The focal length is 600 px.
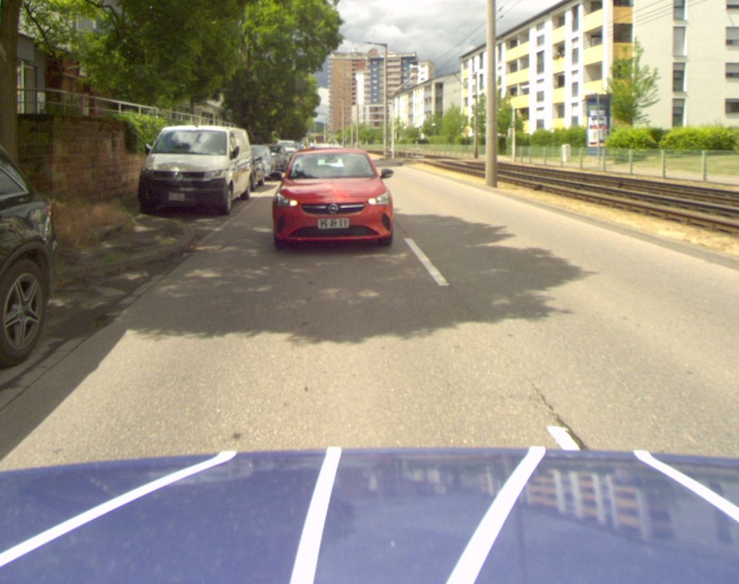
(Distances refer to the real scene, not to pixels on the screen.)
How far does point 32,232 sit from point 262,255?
4.54 meters

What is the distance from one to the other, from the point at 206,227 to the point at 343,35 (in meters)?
24.6

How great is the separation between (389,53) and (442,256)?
141ft

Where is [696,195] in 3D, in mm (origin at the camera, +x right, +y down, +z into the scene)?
(9900, -3009, 18727)

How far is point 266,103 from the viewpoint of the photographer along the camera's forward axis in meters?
38.6

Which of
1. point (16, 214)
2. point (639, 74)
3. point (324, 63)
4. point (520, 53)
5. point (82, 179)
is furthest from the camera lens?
point (520, 53)

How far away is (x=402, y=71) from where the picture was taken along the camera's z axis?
46905 millimetres

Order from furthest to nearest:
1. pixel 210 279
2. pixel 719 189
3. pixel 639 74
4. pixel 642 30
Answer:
1. pixel 642 30
2. pixel 639 74
3. pixel 719 189
4. pixel 210 279

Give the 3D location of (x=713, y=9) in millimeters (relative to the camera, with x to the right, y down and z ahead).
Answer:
(26012, -21146, 43270)

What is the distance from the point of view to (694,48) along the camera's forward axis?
4388 cm

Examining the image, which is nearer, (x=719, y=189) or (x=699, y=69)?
(x=719, y=189)

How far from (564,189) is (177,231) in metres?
14.5

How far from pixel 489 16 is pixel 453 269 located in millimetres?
12990

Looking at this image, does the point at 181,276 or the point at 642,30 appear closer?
the point at 181,276

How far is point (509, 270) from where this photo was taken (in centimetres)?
771

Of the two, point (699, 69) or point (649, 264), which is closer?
point (649, 264)

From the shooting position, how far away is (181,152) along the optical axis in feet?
44.7

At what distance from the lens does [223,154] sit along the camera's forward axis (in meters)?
13.8

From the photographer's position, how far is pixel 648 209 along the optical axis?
15067 millimetres

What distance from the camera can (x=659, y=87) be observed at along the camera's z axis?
44.4m

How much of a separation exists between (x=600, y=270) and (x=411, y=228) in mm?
4162

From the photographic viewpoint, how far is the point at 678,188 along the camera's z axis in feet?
65.9

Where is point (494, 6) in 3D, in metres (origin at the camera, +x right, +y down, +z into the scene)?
(3.90, -8.76, 17.40)
